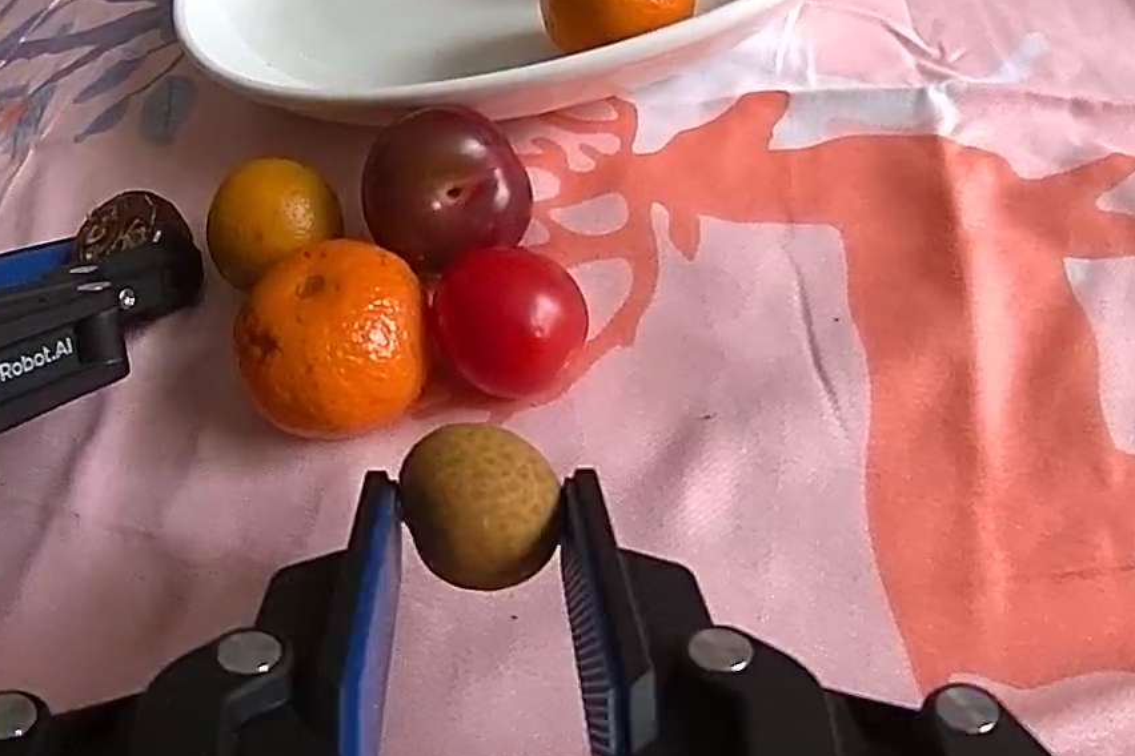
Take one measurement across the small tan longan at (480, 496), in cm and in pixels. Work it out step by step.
Actual size ≈ 2.4 cm
Edge pixels: (480, 423), (480, 590)
Apparent size = 590 - 423 = 167 px
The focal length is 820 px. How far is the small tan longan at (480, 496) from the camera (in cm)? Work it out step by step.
Depth = focal length · actual size / apparent size = 820 · 2.4 / 167 = 11.8 cm
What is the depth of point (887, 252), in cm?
16.8
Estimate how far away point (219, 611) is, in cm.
16.3
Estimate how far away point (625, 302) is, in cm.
18.3
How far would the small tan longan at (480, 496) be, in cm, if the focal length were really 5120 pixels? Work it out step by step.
Depth = focal length · actual size / apparent size = 5120 · 2.4 / 167 = 73.6 cm
